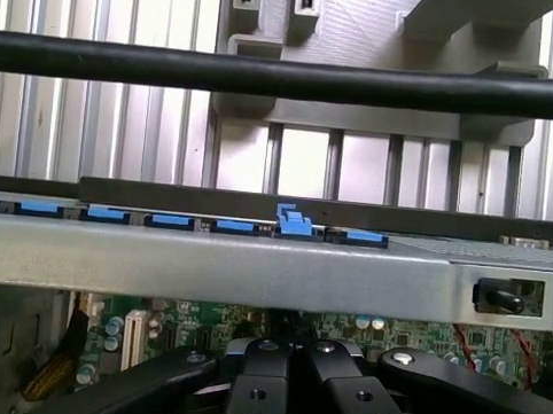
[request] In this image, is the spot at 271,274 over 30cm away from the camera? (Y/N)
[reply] N.
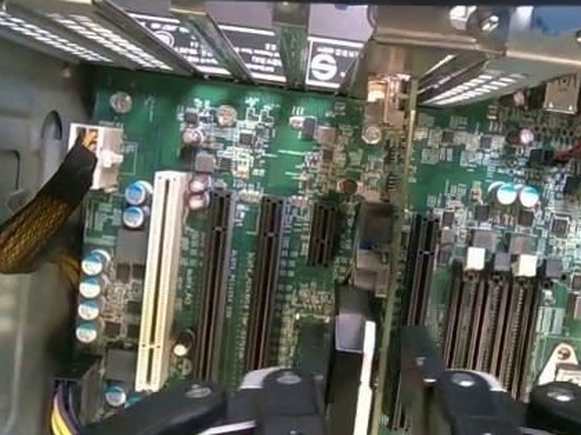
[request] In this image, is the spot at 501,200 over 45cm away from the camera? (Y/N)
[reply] N.
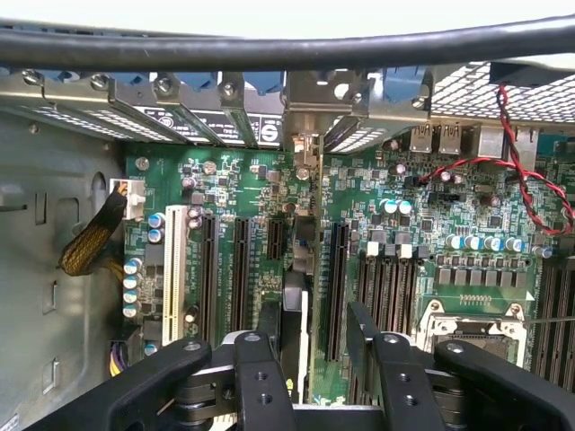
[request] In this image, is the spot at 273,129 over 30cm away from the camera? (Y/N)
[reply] N.
